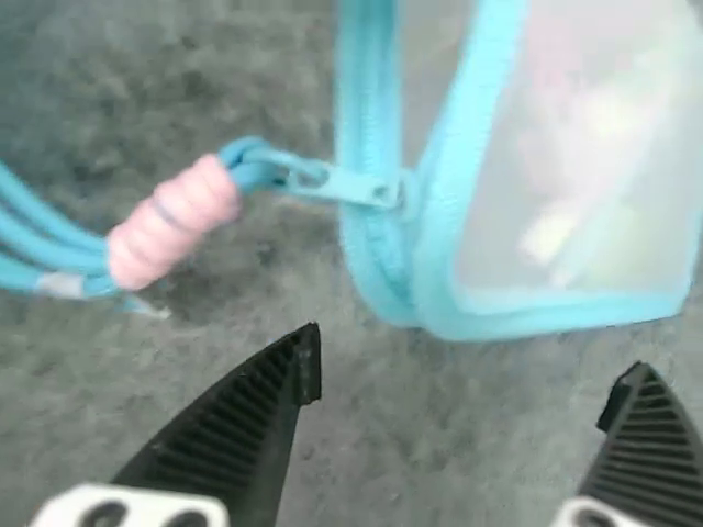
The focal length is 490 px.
(1) Camera-to-point 364,485 range?
A: 62.0 centimeters B: 109.8 centimeters C: 19.8 centimeters D: 35.0 centimeters
Solution: C
(2) I want the one farther from the camera, point 380,80 or point 569,482.
A: point 380,80 B: point 569,482
Solution: B
(3) If I'm looking through this camera, how far away is point 557,482?
A: 23.1 centimeters B: 45.6 centimeters C: 90.0 centimeters
Solution: A
(4) How far off is point 380,80 from point 557,482?
A: 19.5 centimeters B: 9.1 centimeters
Solution: A
(5) Between point 382,313 and point 169,446, which is at greater depth?
A: point 169,446 B: point 382,313
Solution: B
(6) is point 328,224 closer than 50 centimeters to the camera
A: Yes B: No
Solution: A
